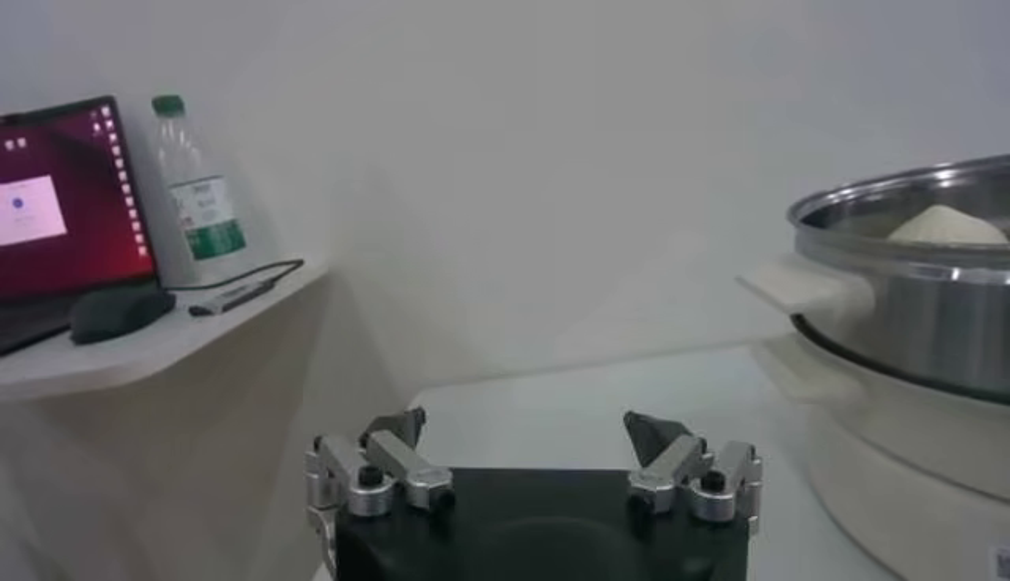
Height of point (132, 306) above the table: 231mm
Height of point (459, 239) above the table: 197mm
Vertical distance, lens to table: 315mm
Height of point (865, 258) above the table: 213mm
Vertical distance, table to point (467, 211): 231mm
